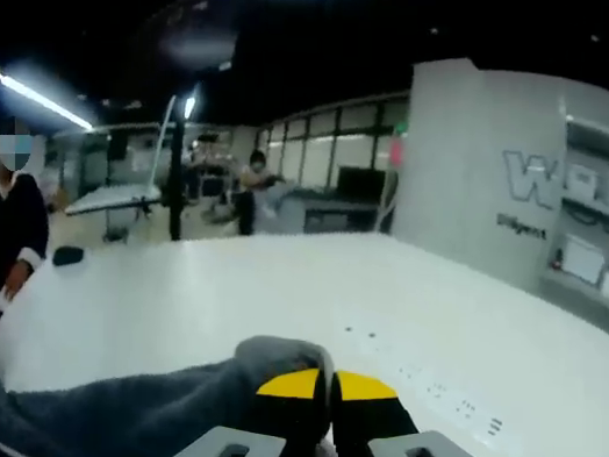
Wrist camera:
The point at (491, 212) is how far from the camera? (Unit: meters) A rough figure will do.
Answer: 1.9 m
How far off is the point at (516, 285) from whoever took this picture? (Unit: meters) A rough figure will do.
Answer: 1.6 m
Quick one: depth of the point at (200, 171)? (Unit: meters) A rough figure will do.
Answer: 4.5 m
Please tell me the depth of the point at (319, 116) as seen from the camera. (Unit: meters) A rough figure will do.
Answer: 4.7 m
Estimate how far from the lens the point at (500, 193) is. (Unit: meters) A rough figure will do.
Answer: 1.8 m
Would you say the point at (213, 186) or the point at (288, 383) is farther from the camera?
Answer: the point at (213, 186)
